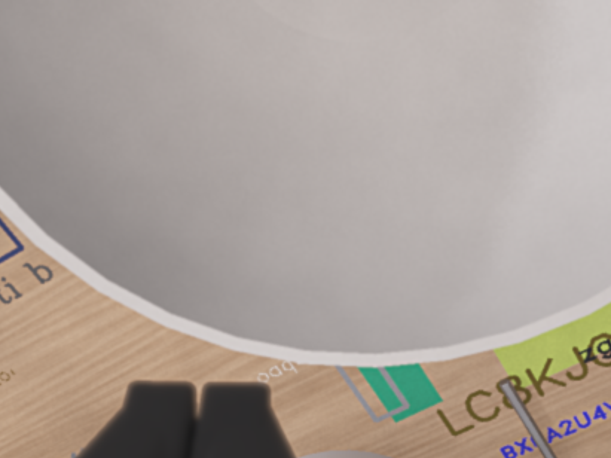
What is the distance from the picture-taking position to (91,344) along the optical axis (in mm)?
255

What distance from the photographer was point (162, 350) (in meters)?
0.26

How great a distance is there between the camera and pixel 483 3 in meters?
0.21

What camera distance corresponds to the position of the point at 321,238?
0.20m

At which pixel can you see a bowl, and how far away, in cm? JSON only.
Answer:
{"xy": [370, 98], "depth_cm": 21.6}

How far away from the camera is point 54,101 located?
18.7 cm

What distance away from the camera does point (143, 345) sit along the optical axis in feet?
0.84

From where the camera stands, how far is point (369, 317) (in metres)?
0.19

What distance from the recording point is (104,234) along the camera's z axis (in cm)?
18.2
